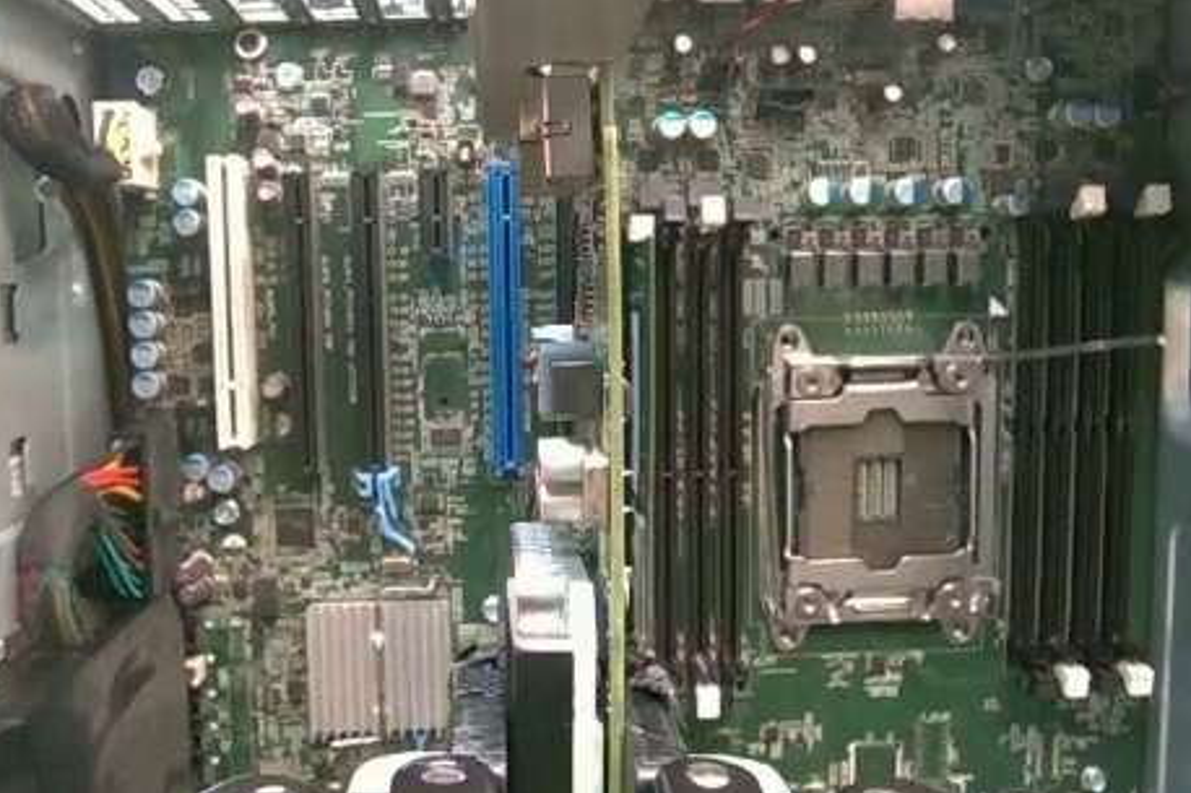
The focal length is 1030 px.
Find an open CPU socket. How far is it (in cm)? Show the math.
Location: (877, 490)
Edges: (873, 358), (877, 623)
Span in the image = √((877 − 873)² + (623 − 358)²) = 265 px
True span ≈ 8.4 cm
Depth = focal length × true span / span in the image = 1030 × 8.4 / 265 = 32.6 cm
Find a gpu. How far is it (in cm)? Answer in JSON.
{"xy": [560, 659], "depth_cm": 12.4}
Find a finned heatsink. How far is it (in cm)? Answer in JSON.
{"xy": [375, 664], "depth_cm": 31.9}
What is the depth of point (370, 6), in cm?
28.7
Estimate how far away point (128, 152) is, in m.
0.28
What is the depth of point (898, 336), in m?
0.32
